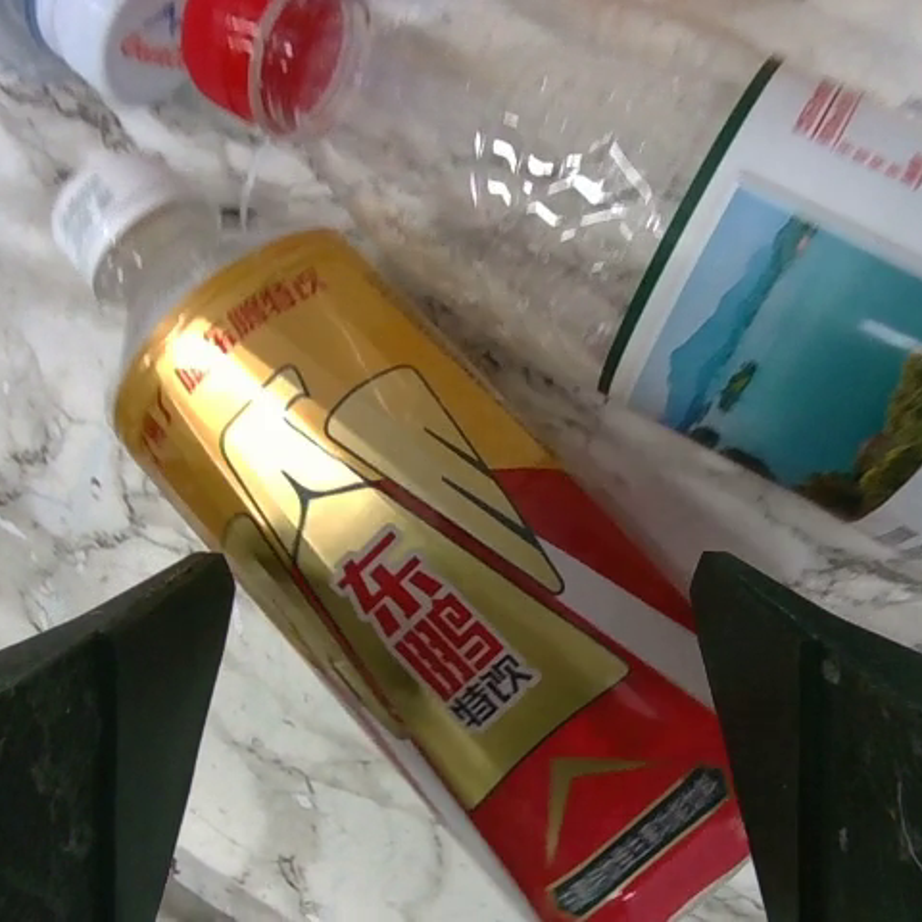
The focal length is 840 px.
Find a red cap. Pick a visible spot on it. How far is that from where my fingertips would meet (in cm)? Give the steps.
Where the fingertips would meet: pixel (455, 569), depth: about 14.9 cm
Red cap: pixel (264, 47), depth: about 15.0 cm
Ahead = object depth - fingertip depth = 15.0 - 14.9 = 0.1 cm
Right of the fingertips: about -3.5 cm
Down from the fingertips: about -9.4 cm
Distance = sqrt(ahead^2 + right^2 + down^2) = sqrt(0.1^2 + (-3.5)^2 + (-9.4)^2) = 10.0 cm
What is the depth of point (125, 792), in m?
0.106
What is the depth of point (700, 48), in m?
0.168
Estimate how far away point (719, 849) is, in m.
0.141
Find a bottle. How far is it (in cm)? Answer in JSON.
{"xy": [473, 606], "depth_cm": 14.3}
